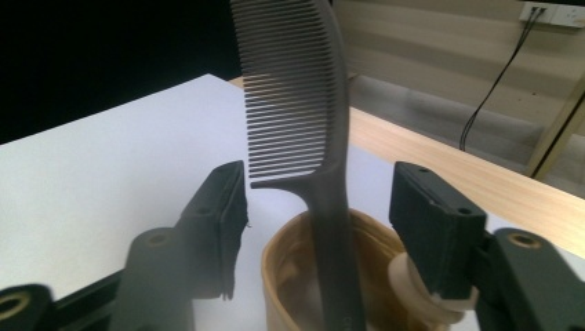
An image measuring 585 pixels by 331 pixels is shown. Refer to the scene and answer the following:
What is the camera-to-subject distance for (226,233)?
76mm

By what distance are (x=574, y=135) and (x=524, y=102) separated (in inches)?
8.18

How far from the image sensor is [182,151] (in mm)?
326

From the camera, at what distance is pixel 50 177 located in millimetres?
297

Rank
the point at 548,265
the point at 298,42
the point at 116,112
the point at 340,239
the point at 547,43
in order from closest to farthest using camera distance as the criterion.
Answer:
the point at 548,265 < the point at 340,239 < the point at 298,42 < the point at 116,112 < the point at 547,43

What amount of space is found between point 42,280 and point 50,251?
0.084 ft

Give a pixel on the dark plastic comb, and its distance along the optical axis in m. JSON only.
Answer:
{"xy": [304, 104], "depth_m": 0.130}

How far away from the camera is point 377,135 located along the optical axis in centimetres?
37.4

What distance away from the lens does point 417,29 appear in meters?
1.273

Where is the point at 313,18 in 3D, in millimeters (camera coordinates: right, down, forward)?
(10, -65, 131)

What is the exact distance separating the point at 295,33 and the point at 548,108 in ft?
4.374

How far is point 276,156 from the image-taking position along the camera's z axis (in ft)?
0.424

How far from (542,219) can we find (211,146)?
0.323m

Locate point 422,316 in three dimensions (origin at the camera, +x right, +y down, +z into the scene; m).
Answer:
(0.047, 0.053, 0.105)

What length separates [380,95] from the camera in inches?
75.30

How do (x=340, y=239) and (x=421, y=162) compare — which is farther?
(x=421, y=162)

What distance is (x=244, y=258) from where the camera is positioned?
8.50 inches

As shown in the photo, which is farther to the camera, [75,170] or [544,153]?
[544,153]
